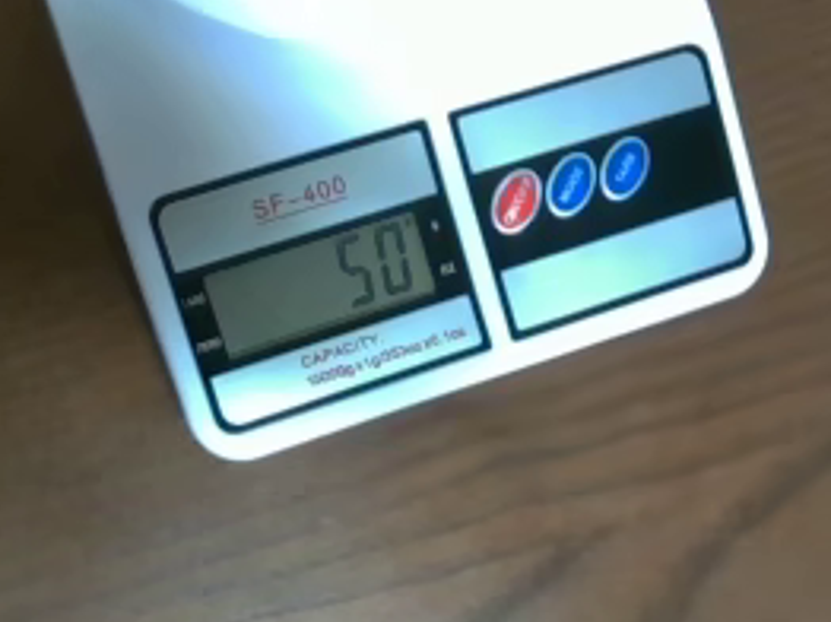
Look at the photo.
The display at <350, 277> — real length, in inches? Digits only.
2.0
what is distance of the scale at <407, 103> to the camera
(in inches) Digits only.
9.3
What depth would a depth sensor at the camera report for the display at <350, 277>, in inches? Digits only.
9.4
